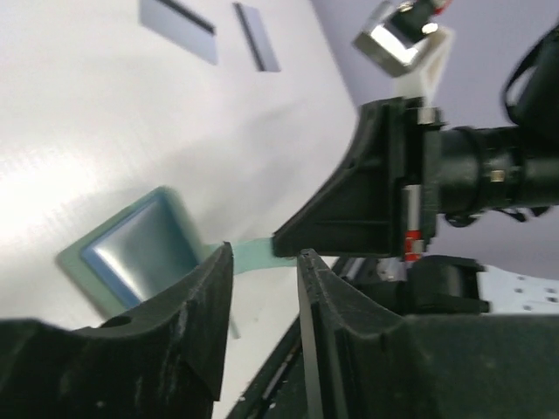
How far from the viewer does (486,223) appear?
62.9cm

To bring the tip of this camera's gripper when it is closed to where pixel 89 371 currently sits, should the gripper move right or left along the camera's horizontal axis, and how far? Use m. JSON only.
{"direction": "left", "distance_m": 0.018}

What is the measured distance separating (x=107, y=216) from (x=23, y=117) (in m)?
0.076

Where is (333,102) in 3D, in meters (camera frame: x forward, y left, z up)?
(0.553, -0.083, 0.180)

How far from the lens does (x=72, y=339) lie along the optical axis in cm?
3.9

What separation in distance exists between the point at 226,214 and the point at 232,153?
0.066m

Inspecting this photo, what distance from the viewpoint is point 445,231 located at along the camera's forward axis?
671 millimetres

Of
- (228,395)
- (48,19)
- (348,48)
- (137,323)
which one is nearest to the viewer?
(137,323)

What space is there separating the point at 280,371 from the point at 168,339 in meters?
0.299

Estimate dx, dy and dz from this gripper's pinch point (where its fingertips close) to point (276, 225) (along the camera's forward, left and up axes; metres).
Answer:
(0.217, -0.001, 0.006)

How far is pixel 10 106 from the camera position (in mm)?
199

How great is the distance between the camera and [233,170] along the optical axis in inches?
13.17

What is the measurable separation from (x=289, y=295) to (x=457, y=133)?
0.222 metres

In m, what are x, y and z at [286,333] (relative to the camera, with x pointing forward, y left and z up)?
(0.343, -0.005, -0.121)

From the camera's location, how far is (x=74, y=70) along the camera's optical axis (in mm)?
234

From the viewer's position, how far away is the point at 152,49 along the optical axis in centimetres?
29.1

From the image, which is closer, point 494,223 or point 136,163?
point 136,163

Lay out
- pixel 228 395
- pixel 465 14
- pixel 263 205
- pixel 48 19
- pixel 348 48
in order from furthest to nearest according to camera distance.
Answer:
pixel 348 48 > pixel 465 14 > pixel 263 205 > pixel 228 395 > pixel 48 19

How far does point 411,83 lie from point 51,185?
0.229 metres

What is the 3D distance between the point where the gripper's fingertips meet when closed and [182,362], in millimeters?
81

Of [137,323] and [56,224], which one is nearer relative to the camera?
[137,323]

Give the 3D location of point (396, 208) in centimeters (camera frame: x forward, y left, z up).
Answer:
(21.2, -7.2, 0.4)

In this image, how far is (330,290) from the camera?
95 mm

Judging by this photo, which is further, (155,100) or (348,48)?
(348,48)

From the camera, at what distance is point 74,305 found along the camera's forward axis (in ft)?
0.660

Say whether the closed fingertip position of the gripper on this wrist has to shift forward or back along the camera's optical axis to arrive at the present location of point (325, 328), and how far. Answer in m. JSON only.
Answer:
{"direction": "back", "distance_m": 0.083}

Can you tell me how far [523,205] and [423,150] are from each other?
0.084 metres
